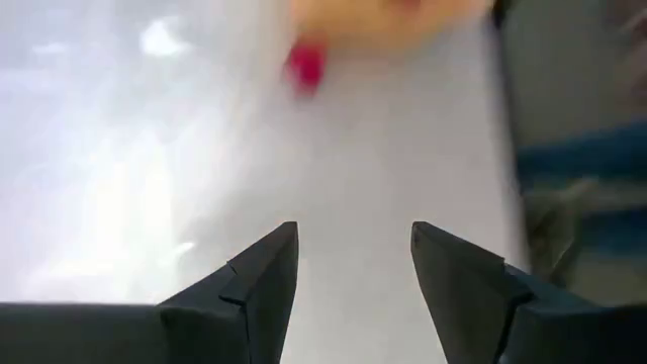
- Which of the spot at pixel 150,163 and the spot at pixel 314,140 is at the greater distance from the camera?
= spot at pixel 314,140
- How far apart are the spot at pixel 314,140 and the spot at pixel 16,290 in real space, point to point (cm)?
= 20.9
- The spot at pixel 458,112 vs the spot at pixel 326,188: is the first one nearer the camera?
= no
- Compared with the spot at pixel 333,110, is the spot at pixel 141,278 closer to the camera?
= yes
- What's the straight distance from the spot at pixel 333,110 over to the spot at pixel 141,278 (cm)?
= 18.0
